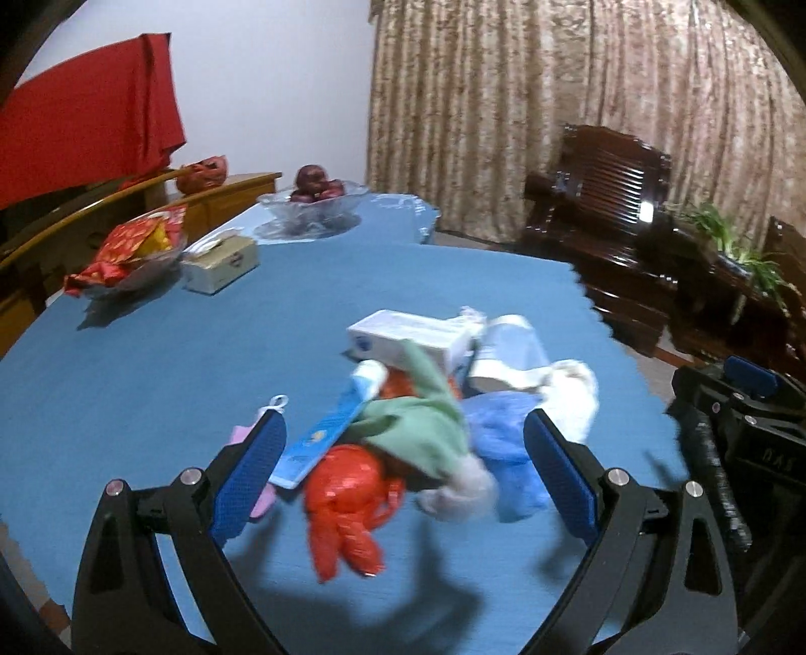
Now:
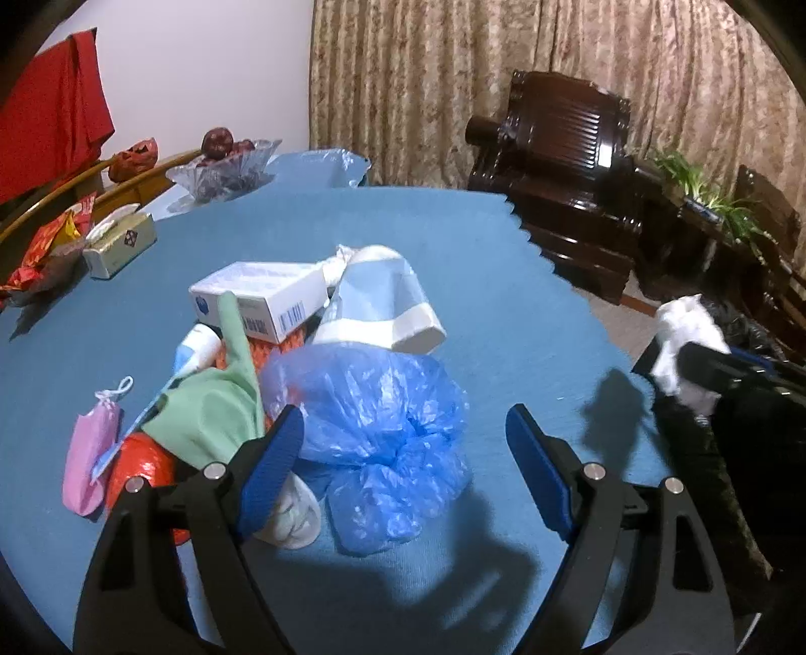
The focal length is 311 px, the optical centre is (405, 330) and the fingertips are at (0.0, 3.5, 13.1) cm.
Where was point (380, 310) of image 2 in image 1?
[520, 363]
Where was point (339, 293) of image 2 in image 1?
[494, 348]
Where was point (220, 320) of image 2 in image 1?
[412, 360]
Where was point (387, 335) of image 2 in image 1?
[522, 381]
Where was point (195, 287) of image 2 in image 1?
[355, 327]
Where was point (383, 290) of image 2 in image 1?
[523, 351]
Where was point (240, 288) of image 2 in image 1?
[414, 337]
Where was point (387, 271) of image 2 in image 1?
[520, 338]
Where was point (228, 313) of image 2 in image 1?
[420, 357]
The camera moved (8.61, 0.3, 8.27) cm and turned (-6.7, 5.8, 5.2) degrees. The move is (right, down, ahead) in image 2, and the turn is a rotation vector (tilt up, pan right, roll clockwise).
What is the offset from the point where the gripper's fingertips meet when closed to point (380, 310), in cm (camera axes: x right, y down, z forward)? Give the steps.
Same point in image 1: (520, 363)
Lens distortion: small
With the camera's turn undone = (520, 363) rotated by (6.7, -5.8, -5.2) degrees = (486, 317)
Parallax in x = 486 − 380 = 106 px
Pixels from centre = 486 − 405 = 81 px
Depth = (focal length × move right − pixels from centre × move ahead) / parallax = (311 × 8.61 − 81 × 8.27) / 106 = (2677.71 − 669.87) / 106 = 2007.84 / 106 = 18.9 cm
Right of the camera = (x − centre x) × depth / focal length = (380 − 405) × 18.9 / 311 = -1.5 cm
Down from the camera = (y − centre y) × depth / focal length = (310 − 330) × 18.9 / 311 = -1.2 cm
Offset = (right, down, depth) − fingertips = (-1.5, -1.2, 18.9) − (0.0, 3.5, 13.1) = (-1.5, -4.7, 5.8) cm
Between the fingers? no
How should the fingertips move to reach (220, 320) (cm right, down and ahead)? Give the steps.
Same point in image 1: (412, 360)
Lens distortion: too large to triangulate
Estimated depth ≈ 15.3 cm
Right of the camera ≈ -10.4 cm
Down from the camera ≈ -0.6 cm
Offset = (right, down, depth) − fingertips = (-10.4, -0.6, 15.3) − (0.0, 3.5, 13.1) = (-10.4, -4.1, 2.2) cm
Between the fingers? no
